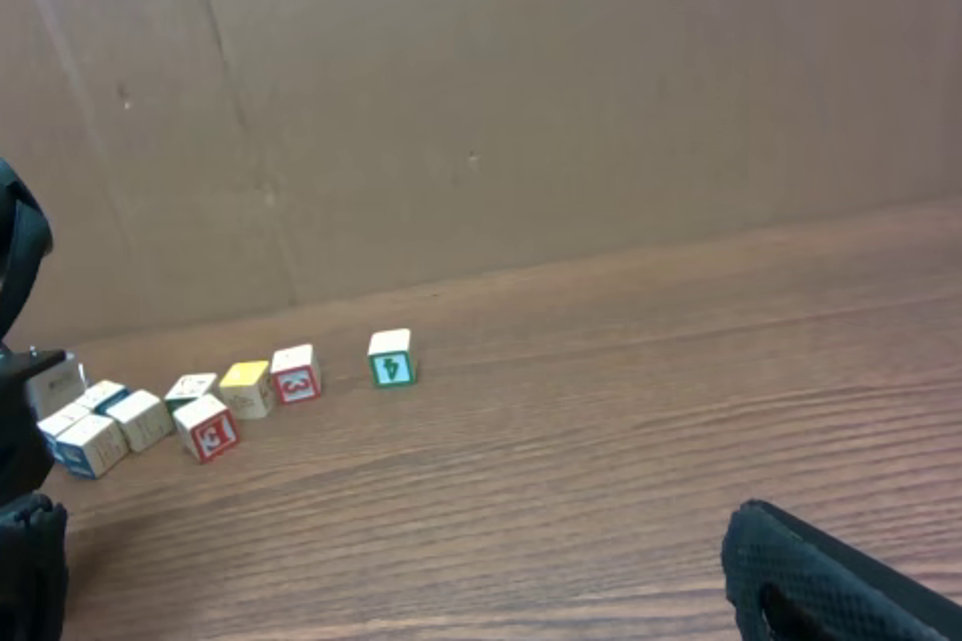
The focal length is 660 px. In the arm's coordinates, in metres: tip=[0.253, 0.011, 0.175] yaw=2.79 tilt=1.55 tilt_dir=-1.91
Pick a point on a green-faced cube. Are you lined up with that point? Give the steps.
Green-faced cube: at (392, 365)
Where the gripper would land if lowered straight down: below the picture
Error right in the picture ≈ -0.053 m
Error up in the picture ≈ 0.334 m
Picture right, in the arm's axes = (cos(yaw), sin(yaw)) = (cos(2.79), sin(2.79)) = (-0.939, 0.344)
Picture up, in the arm's axes = (-sin(yaw), cos(yaw)) = (-0.344, -0.939)
Move = error right × picture right + error up × picture up = -0.053 × (-0.939, 0.344) + 0.334 × (-0.344, -0.939) = (-0.065, -0.332) m
Target = tip + move = (0.253, 0.011) + (-0.065, -0.332) = (0.188, -0.321) m
Length of the move = √((-0.065)² + (-0.332)²) = 0.338 m
Lined up (within 0.02 m)? 0.338 ≥ 0.02, so no
